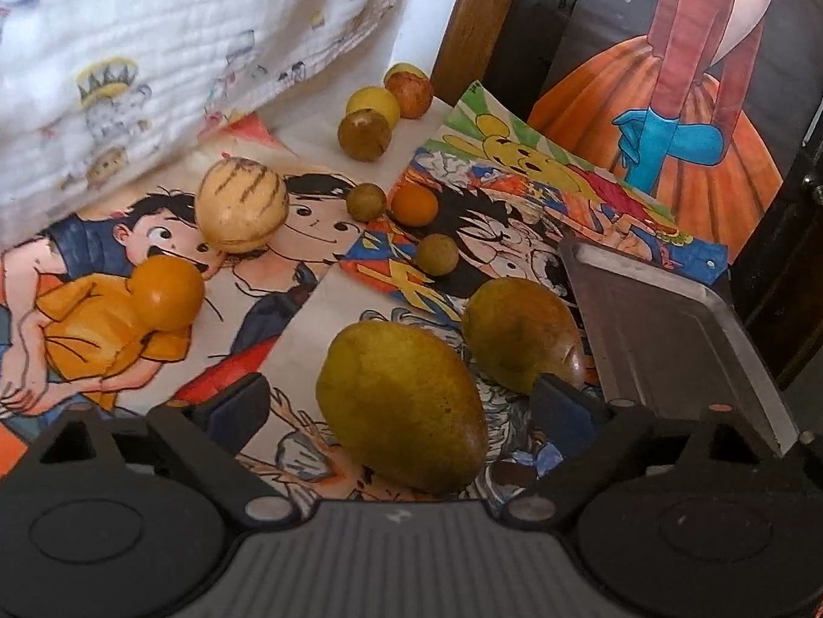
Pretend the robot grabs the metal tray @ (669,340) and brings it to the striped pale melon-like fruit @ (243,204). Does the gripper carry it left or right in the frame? Left.
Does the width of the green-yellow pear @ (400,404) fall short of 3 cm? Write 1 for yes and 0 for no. 0
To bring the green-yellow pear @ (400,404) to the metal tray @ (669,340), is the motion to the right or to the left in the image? Right.
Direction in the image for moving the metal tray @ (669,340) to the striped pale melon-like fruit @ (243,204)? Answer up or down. Up.
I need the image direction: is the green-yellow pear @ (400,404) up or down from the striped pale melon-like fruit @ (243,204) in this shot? Down.
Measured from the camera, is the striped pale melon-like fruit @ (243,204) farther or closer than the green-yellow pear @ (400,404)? Farther.
